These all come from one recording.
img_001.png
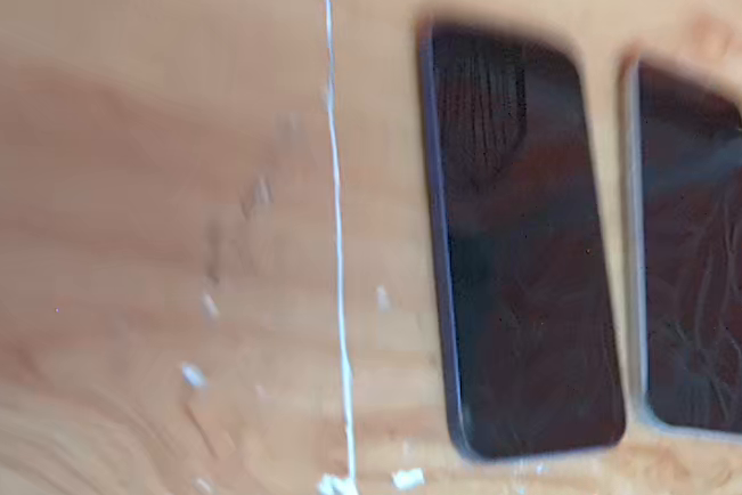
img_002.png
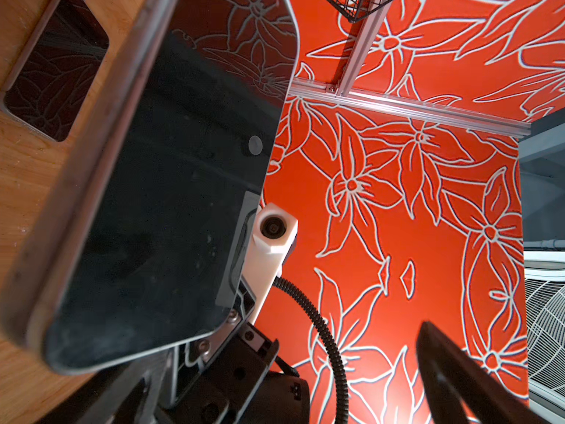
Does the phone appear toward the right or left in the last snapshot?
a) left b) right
a) left
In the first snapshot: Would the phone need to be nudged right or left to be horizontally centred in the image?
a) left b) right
a) left
